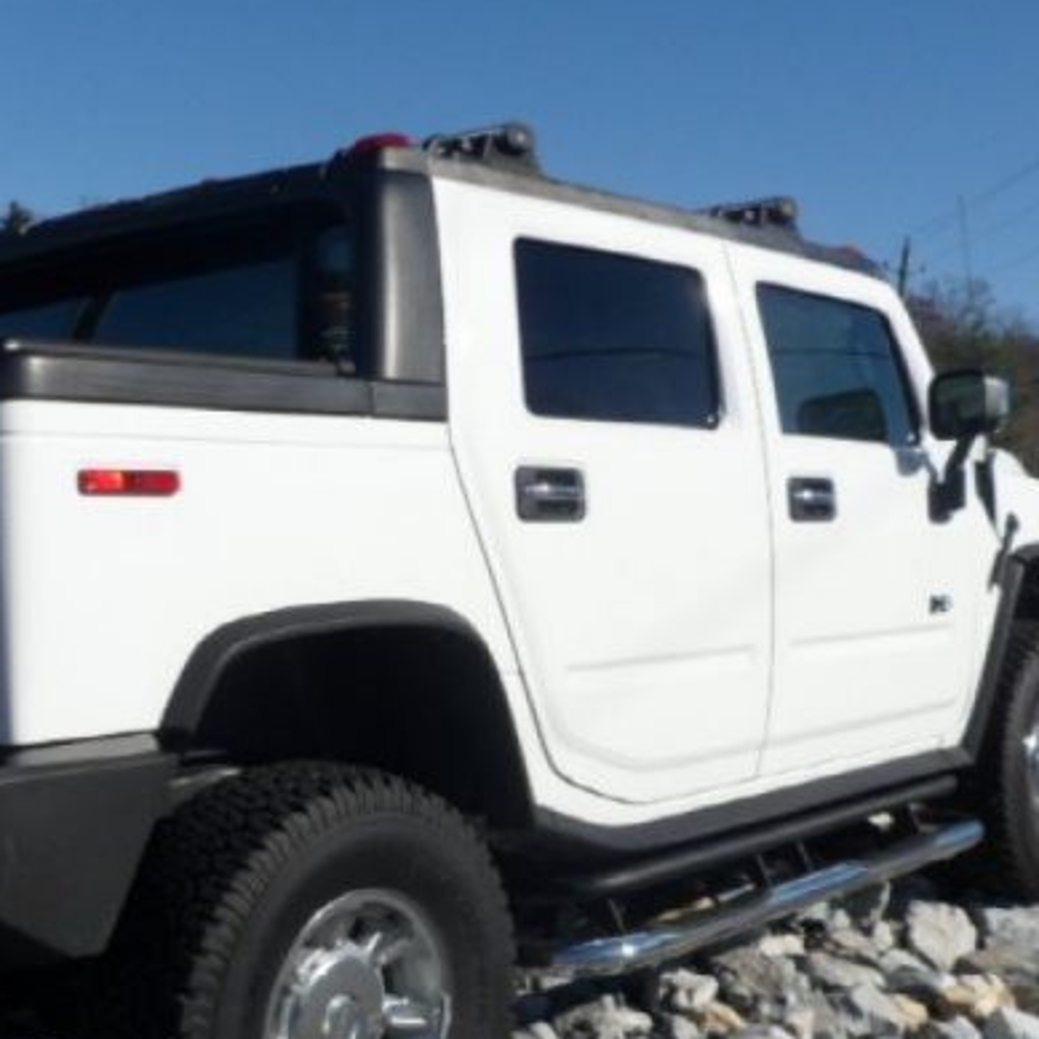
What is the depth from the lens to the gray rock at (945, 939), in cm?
488.7
